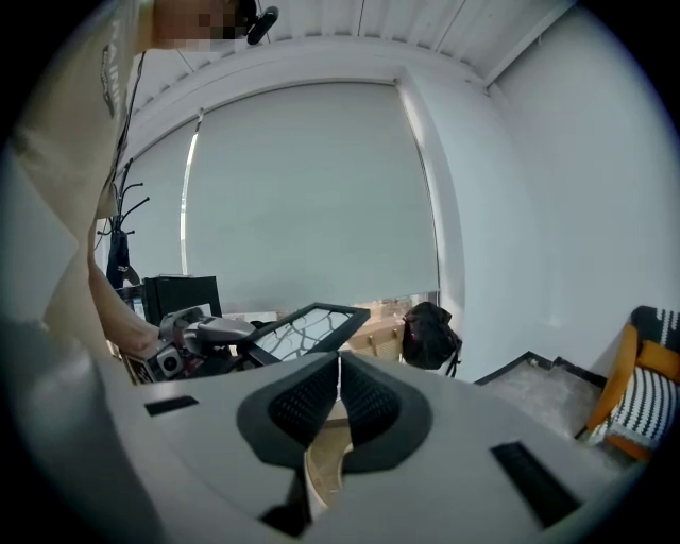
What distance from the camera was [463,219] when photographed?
28.38 inches

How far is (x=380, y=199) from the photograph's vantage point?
0.908 m

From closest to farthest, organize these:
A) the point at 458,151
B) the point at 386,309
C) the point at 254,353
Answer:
1. the point at 254,353
2. the point at 458,151
3. the point at 386,309

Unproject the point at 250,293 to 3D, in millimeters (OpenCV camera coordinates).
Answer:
(-551, 139, 884)

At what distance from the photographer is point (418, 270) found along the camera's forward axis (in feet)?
3.083

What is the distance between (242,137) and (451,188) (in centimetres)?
140.7

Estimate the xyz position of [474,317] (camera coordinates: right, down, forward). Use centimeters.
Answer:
(77.2, 27.0, 75.5)

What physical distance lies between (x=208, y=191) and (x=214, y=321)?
1162 mm

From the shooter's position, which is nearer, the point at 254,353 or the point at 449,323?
the point at 254,353

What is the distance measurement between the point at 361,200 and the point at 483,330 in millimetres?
1114

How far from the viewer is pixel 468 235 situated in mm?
726

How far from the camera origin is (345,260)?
35.82 inches

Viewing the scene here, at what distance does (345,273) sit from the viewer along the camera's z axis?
91.3cm

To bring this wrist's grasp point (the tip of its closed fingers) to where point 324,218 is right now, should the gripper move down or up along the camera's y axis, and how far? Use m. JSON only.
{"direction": "up", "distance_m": 0.355}

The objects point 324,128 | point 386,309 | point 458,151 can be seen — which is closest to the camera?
point 458,151

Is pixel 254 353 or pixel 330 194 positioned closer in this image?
pixel 254 353

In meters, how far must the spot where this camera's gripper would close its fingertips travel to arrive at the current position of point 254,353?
0.109

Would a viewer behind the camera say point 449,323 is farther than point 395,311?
No

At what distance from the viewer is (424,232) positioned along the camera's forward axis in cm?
93.3

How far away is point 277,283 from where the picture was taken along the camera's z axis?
89.2 cm

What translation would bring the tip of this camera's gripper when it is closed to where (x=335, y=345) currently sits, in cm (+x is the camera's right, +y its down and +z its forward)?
(0.0, 3.2, 6.5)

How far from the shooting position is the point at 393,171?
2.973ft

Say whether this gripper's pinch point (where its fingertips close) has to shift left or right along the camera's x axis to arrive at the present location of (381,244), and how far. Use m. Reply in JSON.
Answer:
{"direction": "right", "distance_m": 0.244}

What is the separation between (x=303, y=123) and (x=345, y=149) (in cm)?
37.3

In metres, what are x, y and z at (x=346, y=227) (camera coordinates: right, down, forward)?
(0.030, -0.247, 0.903)

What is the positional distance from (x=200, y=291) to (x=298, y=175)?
0.820m

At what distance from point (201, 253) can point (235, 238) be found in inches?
11.24
